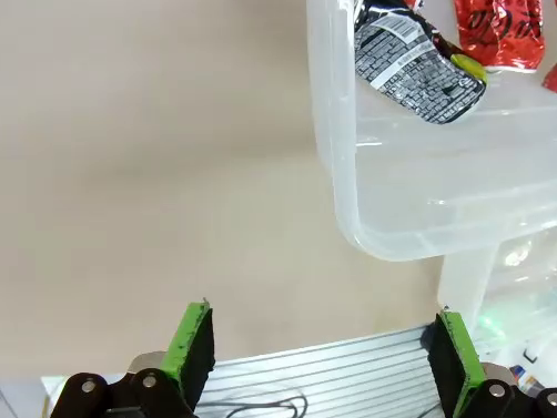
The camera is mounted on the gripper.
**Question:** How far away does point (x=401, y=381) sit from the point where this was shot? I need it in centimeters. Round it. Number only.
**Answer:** 80

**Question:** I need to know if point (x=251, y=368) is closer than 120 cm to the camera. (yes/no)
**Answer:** yes

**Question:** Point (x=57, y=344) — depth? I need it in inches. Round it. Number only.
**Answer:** 16

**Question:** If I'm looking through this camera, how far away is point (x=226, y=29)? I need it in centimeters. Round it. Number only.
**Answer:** 34

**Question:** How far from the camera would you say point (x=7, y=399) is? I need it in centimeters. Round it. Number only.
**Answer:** 142

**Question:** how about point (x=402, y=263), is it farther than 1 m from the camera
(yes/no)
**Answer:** no

